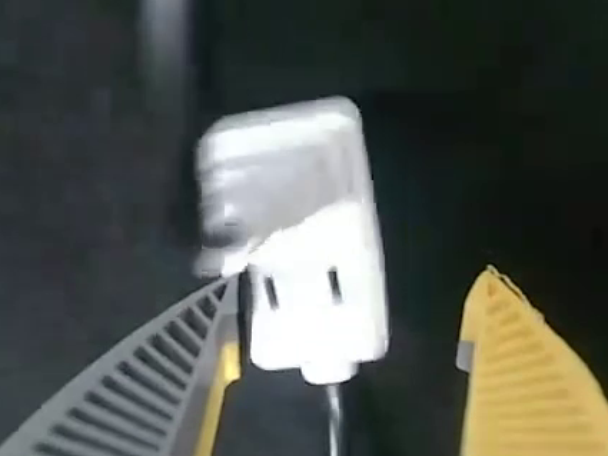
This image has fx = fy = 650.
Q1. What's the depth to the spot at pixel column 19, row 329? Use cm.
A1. 15

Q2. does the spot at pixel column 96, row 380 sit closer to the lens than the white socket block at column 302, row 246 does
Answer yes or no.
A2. Yes.

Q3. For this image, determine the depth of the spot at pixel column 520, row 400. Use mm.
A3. 94

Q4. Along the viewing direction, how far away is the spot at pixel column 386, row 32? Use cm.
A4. 13

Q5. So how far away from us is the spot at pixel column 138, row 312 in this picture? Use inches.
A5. 6

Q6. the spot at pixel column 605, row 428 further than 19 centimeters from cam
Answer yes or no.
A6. No.

